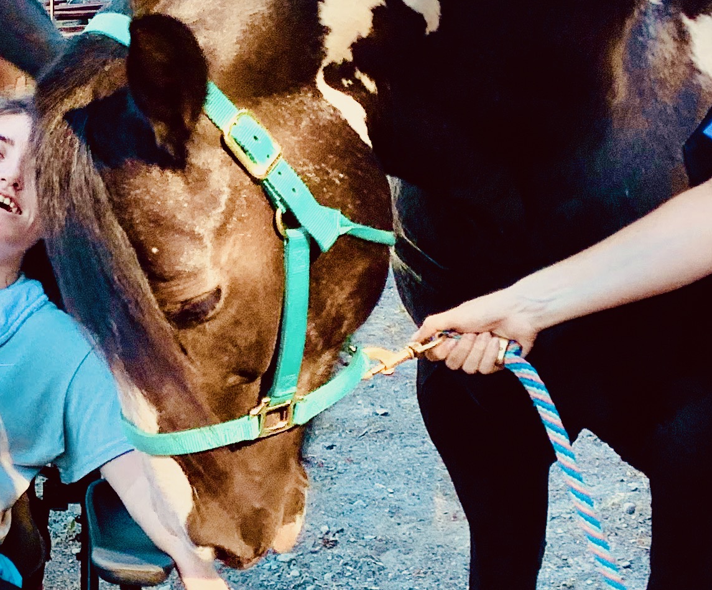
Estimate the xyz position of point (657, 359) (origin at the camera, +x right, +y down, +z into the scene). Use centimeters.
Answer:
(49, 11, 220)

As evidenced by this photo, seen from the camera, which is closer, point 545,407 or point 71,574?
point 545,407

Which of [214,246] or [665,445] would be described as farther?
[665,445]

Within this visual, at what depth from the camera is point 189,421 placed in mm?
1639

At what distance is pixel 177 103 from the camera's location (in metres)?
1.52

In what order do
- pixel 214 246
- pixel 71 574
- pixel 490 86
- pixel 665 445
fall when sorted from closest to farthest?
pixel 214 246, pixel 490 86, pixel 665 445, pixel 71 574

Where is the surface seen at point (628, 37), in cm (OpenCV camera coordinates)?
(40, -38, 203)

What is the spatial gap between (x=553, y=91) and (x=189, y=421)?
74 cm

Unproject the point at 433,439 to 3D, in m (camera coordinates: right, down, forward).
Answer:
(0.14, 0.27, 2.49)

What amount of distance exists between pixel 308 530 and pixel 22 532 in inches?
80.9

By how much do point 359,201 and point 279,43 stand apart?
9.0 inches

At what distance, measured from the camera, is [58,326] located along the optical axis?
229cm

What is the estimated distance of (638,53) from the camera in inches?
79.9

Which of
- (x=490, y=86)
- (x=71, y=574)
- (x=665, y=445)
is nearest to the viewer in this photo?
(x=490, y=86)

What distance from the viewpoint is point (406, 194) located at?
7.09ft

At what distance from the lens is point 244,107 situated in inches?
63.3

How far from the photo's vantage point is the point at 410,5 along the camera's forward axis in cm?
176

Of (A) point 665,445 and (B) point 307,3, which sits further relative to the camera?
(A) point 665,445

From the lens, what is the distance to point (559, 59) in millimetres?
1955

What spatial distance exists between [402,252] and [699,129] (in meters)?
0.54

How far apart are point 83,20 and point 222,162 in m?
11.0

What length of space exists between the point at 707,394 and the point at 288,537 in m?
0.80

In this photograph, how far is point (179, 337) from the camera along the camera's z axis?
1.59 meters
